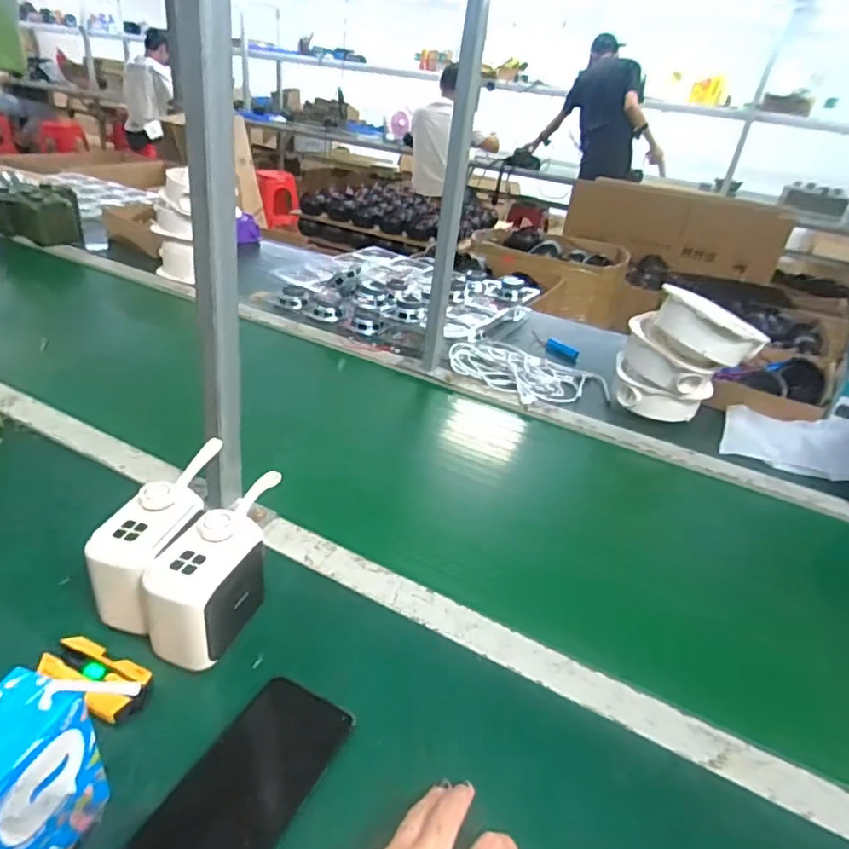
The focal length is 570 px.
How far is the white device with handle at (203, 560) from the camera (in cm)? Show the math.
Edges: (281, 476), (151, 648)
Actual size ≈ 17.1 cm
Size in pixels = √((281 − 151)² + (648 − 476)²) = 216 px
Distance from the camera = focal length × actual size ÷ size in pixels = 570 × 17.1 ÷ 216 = 45.1 cm
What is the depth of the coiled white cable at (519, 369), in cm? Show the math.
Edges: (449, 348), (609, 401)
Actual size ≈ 27.9 cm
Size in pixels = √((609 − 449)² + (401 − 348)²) = 169 px
Distance from the camera = focal length × actual size ÷ size in pixels = 570 × 27.9 ÷ 169 = 94.1 cm
